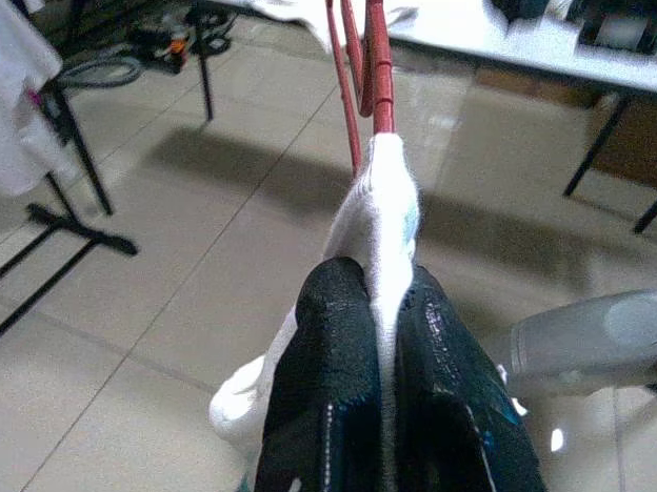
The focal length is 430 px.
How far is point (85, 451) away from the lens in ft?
2.828

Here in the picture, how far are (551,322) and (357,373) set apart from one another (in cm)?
50.0

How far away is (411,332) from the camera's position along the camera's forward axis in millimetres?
67

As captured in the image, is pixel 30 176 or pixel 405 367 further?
pixel 30 176

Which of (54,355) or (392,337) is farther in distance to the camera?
(54,355)

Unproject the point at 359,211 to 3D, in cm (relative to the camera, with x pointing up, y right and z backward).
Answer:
(0.6, 0.6, -8.0)

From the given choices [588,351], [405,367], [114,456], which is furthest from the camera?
[114,456]

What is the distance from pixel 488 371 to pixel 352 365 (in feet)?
0.067

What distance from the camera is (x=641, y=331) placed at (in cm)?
42.1

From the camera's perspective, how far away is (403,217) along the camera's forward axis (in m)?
0.079

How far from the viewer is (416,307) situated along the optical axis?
2.82 inches

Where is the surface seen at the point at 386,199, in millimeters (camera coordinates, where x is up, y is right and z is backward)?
(8, 11, -77)

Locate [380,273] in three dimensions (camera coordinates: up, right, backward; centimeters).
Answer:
(-0.5, 0.9, -7.5)

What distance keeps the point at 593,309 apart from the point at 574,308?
0.067 ft

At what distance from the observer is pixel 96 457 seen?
856 mm

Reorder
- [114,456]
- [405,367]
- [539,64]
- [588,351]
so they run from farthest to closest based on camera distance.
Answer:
1. [114,456]
2. [539,64]
3. [588,351]
4. [405,367]

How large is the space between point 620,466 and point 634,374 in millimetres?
652

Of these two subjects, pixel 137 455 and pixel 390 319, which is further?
pixel 137 455

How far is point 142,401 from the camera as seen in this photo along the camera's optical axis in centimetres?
92.8

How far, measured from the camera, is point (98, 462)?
0.851 m

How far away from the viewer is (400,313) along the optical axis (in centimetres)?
7.3

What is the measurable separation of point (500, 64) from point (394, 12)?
17.4 centimetres

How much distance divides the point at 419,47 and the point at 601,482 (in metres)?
0.923
